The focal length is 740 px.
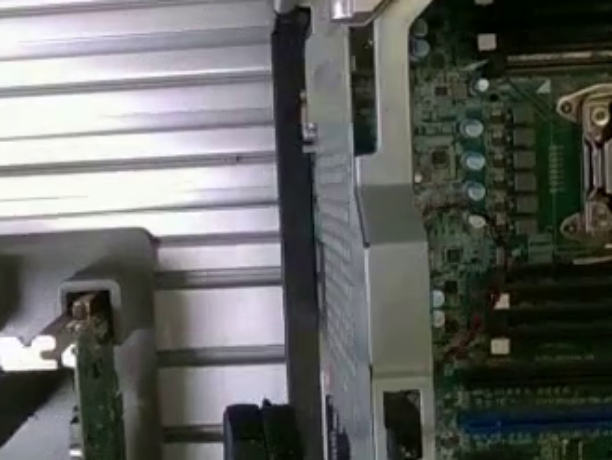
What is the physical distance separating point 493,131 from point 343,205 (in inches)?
5.65

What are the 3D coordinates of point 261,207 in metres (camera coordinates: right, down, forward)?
(-0.023, -0.011, 0.366)

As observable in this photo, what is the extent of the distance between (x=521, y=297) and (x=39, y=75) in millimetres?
257

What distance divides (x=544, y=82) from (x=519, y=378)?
138 mm

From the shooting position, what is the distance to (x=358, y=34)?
213 millimetres

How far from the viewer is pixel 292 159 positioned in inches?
13.72

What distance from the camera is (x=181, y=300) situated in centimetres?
36.6

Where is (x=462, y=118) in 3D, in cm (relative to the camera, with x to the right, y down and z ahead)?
(7.1, -5.2, 35.3)

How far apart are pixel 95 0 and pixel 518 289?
0.247 m

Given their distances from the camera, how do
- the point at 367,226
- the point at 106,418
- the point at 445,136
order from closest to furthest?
the point at 367,226
the point at 106,418
the point at 445,136

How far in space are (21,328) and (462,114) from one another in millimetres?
237

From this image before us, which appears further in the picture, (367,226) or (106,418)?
(106,418)

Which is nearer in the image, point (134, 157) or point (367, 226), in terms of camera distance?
point (367, 226)

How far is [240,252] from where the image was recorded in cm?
36.7

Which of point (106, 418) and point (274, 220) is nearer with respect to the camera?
point (106, 418)

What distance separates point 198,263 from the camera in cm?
36.5

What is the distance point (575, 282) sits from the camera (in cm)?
35.9

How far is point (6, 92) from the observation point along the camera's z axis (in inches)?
13.90

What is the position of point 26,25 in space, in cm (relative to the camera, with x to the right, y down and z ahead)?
(-14.0, -10.3, 35.2)

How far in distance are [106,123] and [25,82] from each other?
4.7 centimetres

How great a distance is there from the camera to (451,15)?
0.349 meters

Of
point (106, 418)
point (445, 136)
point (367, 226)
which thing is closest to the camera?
point (367, 226)

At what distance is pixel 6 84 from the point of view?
13.89 inches
